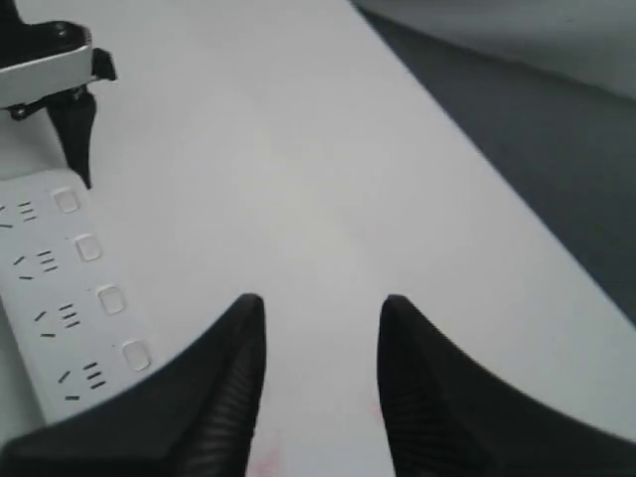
<question>Robot, is the power strip under 50 cm from your finger tips? True or false?</question>
<answer>true</answer>
<question>Robot, is the switch near x=111, y=298 under 10 cm from your finger tips? True or false?</question>
<answer>false</answer>
